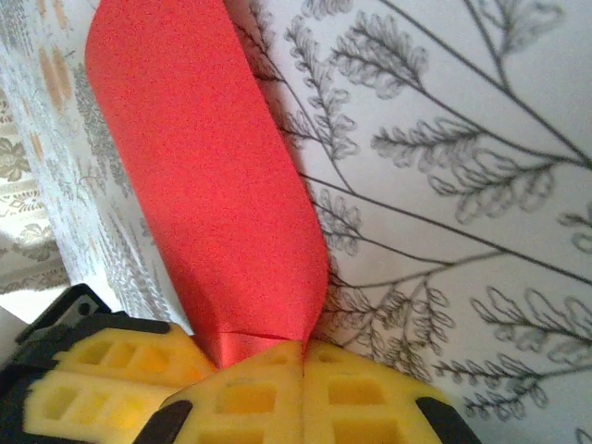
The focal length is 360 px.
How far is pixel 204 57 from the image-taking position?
82mm

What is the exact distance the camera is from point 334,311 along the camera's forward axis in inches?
3.22

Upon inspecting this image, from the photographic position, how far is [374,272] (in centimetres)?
6.9

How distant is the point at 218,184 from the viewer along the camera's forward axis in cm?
9.5

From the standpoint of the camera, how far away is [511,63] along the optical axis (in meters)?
0.04

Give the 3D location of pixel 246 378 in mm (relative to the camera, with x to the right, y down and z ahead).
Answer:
(-10, 31, 71)

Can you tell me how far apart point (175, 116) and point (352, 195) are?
0.193ft

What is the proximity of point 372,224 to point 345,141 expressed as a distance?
16mm

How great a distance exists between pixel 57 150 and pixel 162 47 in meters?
0.27

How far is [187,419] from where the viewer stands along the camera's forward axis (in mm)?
58

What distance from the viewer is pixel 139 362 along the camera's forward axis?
123 mm

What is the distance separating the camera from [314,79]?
0.216 ft

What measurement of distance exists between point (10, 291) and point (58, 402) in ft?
2.04

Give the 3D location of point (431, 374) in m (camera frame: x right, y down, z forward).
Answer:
(0.024, 0.028, 0.066)

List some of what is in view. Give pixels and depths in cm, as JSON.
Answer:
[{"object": "curled sheet", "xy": [203, 176], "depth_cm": 9.8}]

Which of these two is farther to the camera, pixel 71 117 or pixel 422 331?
pixel 71 117

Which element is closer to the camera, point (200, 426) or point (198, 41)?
point (200, 426)

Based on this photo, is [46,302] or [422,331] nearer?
[422,331]
